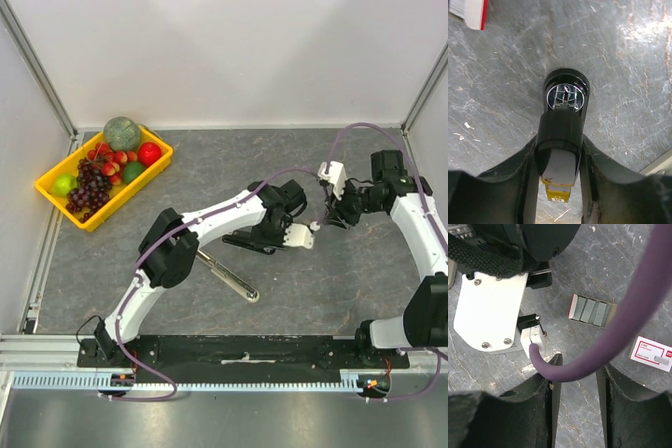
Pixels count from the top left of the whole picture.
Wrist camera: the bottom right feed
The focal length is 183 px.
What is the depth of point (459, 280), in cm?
28.5
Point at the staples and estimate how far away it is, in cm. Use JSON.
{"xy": [591, 311], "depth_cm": 28.6}
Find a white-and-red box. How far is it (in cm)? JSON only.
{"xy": [654, 354], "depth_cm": 29.0}
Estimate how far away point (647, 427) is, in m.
0.05
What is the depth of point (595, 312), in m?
0.29
